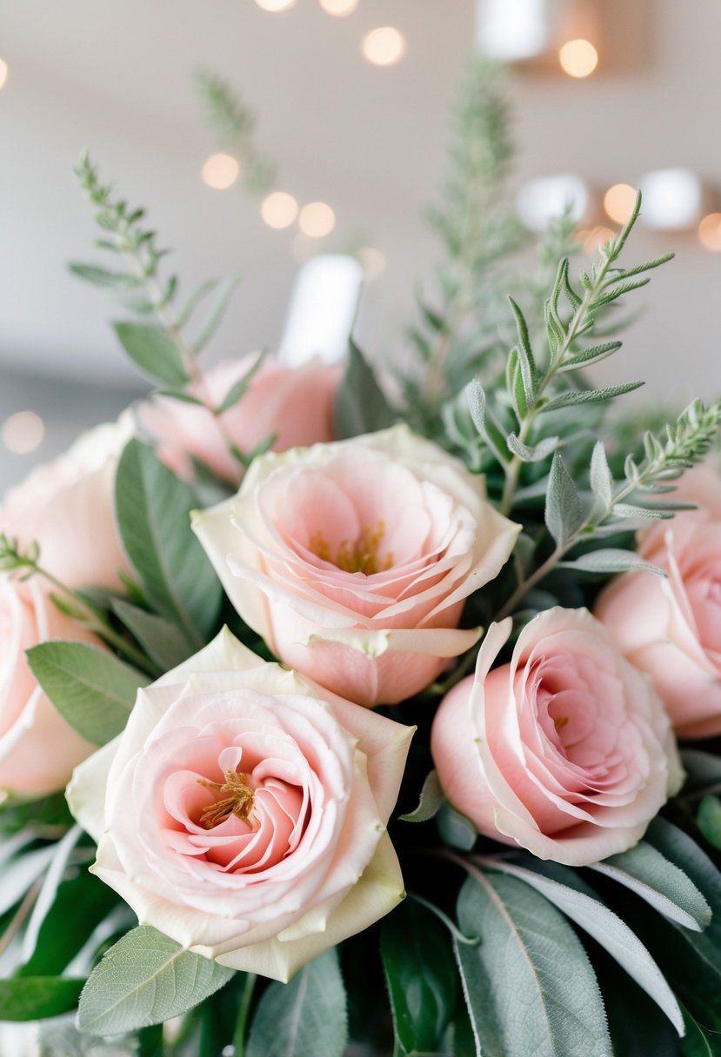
The distance between the lens and the pink rose @ (249, 811) is 28.9 cm.
Of the rose center stamen @ (354, 551) and the green leaf @ (164, 543), the one you would call bigger is the green leaf.
Width-wise, the pink rose @ (249, 811) comes in at 7.6 cm.
As the crow flies, the green leaf @ (164, 543) to the pink rose @ (249, 811) is 9.7 cm.
